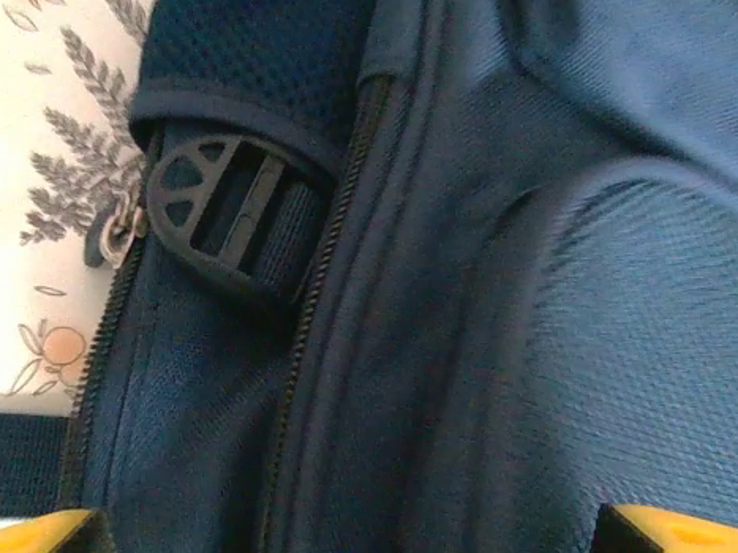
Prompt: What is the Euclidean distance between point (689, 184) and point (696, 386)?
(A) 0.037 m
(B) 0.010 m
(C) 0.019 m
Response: (A)

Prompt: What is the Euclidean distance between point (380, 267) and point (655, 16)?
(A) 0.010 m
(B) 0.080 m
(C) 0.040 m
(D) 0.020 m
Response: (B)

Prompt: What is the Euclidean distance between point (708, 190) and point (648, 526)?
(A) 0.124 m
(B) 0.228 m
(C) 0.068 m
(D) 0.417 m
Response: (C)

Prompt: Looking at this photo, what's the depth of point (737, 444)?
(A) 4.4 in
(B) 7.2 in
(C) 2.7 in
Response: (A)

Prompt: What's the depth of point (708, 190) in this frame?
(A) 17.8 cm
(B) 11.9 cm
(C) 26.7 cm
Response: (B)

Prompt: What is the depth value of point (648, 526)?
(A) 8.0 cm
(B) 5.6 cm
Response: (A)

